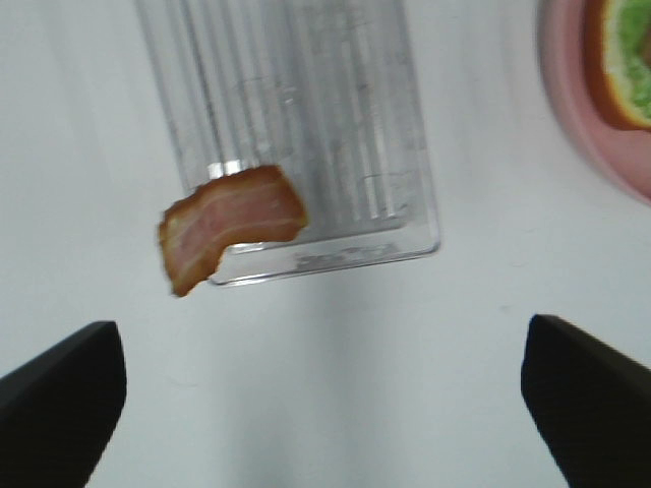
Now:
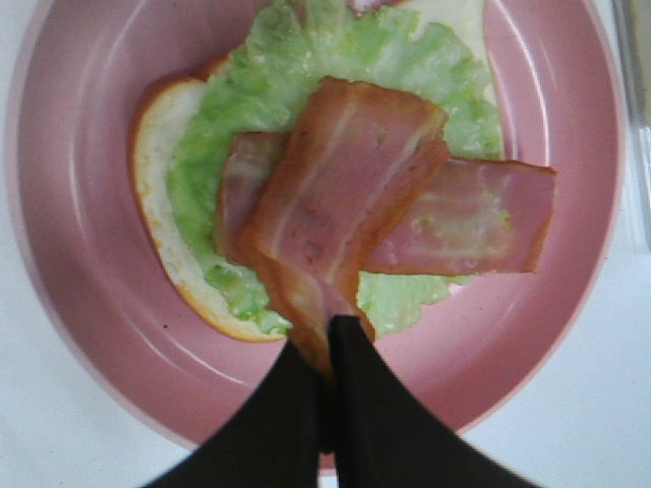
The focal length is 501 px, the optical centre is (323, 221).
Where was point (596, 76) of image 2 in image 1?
out of view
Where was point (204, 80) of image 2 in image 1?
out of view
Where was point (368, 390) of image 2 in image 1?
on the gripper
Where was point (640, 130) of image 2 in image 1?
out of view
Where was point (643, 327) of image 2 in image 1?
out of view
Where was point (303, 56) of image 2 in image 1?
out of view
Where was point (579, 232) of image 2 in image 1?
out of view
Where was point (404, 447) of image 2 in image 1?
on the gripper
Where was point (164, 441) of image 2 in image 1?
[552, 189]
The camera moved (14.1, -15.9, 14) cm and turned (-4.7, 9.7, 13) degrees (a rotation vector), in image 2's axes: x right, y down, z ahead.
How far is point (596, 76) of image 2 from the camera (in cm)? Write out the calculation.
In image 1: out of view, so can't triangulate
Estimated depth ~ 18.4 cm
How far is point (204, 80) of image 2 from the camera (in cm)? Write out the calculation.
In image 1: out of view, so can't triangulate
Estimated depth ~ 15.2 cm
